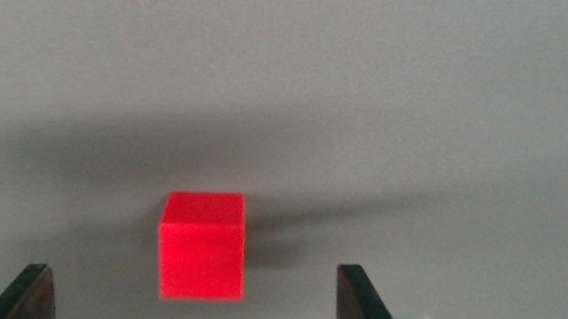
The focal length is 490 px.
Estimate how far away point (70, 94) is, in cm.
21.8
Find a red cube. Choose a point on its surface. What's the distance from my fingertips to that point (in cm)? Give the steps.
Where the fingertips would meet: at (185, 288), depth ≈ 16.4 cm
Red cube: at (202, 244), depth ≈ 19.4 cm
Forward = object depth − fingertip depth = 19.4 − 16.4 = 3.0 cm
Right of the fingertips ≈ 0.5 cm
Down from the fingertips ≈ -0.7 cm
Distance = √(forward² + right² + down²) = √(3.0² + 0.5² + (-0.7)²) = 3.1 cm
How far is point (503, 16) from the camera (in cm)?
20.7
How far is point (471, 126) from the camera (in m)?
0.217
